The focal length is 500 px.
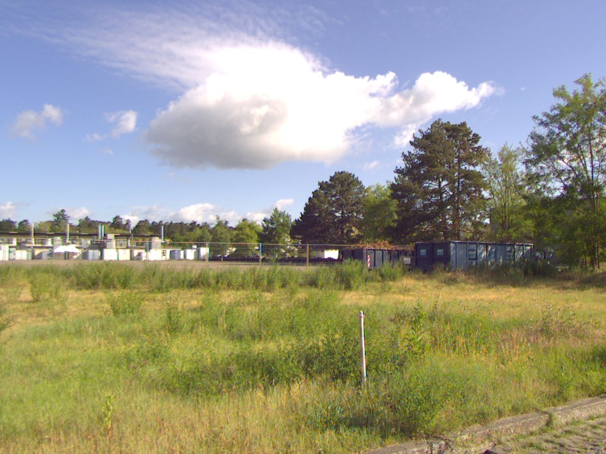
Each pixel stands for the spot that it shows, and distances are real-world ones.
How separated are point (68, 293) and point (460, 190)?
55.3 meters

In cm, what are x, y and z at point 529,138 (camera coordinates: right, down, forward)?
(1212, -458, 2624)

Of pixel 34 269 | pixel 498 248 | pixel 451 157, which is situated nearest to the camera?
pixel 34 269

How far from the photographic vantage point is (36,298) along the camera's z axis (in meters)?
13.0

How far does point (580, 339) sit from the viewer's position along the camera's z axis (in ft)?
21.2

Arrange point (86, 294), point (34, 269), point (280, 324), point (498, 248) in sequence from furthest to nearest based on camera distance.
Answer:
point (498, 248)
point (34, 269)
point (86, 294)
point (280, 324)

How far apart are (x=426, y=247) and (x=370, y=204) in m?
55.3

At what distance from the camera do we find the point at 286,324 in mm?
8223

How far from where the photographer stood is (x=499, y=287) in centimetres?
1739

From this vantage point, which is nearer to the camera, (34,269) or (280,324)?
(280,324)

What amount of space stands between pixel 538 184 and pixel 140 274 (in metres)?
19.6

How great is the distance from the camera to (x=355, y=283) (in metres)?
17.7

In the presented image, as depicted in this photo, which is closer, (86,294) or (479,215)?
(86,294)

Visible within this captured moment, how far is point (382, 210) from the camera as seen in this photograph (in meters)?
78.2

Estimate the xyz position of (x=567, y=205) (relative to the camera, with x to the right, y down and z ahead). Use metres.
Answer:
(13.80, -1.07, 25.38)

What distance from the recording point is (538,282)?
19002 mm

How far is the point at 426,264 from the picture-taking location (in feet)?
81.5

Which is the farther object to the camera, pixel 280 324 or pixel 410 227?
pixel 410 227

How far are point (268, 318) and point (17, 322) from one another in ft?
17.6

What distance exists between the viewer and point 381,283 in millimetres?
16305

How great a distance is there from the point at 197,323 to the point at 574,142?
881 inches

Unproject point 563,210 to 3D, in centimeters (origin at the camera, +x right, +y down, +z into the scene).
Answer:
(1262, -77, 2355)

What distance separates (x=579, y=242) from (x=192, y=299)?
708 inches
